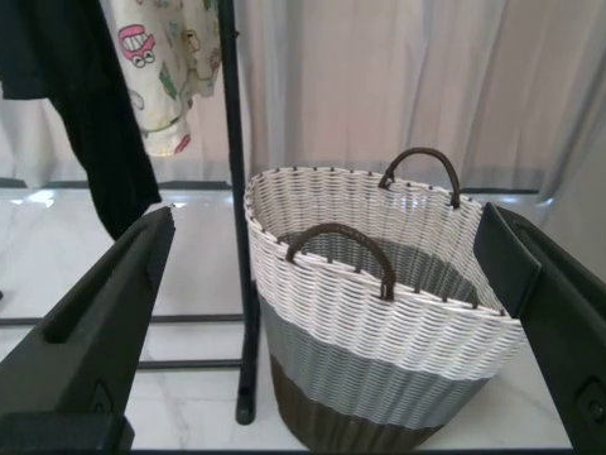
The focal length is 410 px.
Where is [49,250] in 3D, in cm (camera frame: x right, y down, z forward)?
(-80.5, 7.5, 127.4)

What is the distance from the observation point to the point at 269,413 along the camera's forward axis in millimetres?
850

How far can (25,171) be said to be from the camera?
1544mm

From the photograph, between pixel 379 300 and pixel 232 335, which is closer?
pixel 379 300

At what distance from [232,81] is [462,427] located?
0.797 m

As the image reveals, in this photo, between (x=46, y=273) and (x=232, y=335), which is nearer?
(x=232, y=335)

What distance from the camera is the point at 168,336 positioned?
1010 millimetres

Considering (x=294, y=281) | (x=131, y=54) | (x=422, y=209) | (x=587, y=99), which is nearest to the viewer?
(x=131, y=54)

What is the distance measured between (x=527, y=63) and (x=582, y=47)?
7.25 inches

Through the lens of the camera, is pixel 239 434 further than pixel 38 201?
No

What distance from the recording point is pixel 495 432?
82.3 centimetres

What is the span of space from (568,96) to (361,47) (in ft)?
2.544

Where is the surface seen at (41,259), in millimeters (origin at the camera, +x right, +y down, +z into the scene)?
(-811, 100, 1238)

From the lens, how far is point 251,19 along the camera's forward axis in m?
1.302

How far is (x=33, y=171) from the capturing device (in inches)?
60.67

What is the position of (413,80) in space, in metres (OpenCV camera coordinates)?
(0.382, -0.508, 1.414)

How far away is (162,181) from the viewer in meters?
1.615

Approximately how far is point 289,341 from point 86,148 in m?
0.436

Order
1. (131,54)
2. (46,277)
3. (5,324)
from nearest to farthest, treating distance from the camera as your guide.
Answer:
(131,54)
(5,324)
(46,277)

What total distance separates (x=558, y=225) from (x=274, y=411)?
3.429 feet

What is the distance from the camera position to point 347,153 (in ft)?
5.191

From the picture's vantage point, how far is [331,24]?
4.375 feet

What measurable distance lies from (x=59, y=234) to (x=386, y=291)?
124.6 centimetres
